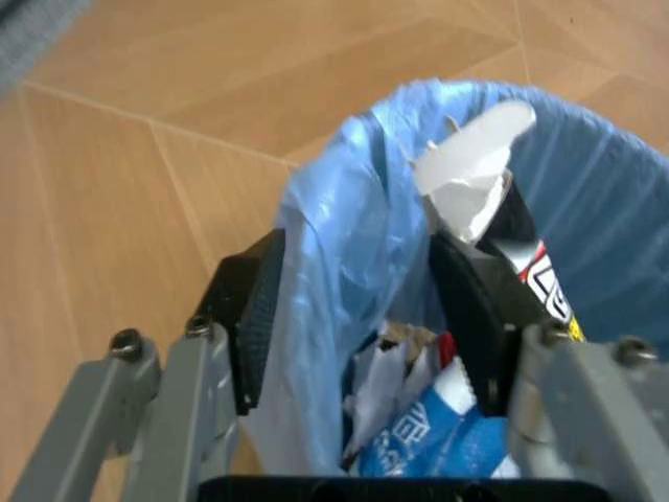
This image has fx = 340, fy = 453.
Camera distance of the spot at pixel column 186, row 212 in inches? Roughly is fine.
17
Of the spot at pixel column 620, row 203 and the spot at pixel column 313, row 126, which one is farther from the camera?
spot at pixel column 313, row 126
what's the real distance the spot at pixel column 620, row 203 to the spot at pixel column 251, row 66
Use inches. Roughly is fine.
21
